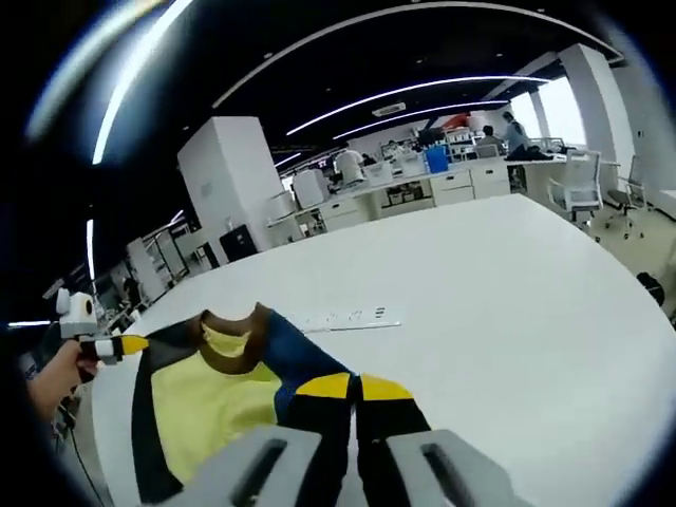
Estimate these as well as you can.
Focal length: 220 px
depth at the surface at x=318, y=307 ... 43 cm
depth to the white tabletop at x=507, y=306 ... 25 cm
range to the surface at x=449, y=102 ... 443 cm
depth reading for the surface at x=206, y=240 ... 284 cm
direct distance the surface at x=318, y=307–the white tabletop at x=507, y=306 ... 33 cm
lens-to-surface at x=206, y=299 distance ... 77 cm
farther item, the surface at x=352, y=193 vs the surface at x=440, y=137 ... the surface at x=440, y=137
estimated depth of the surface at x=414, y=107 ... 479 cm
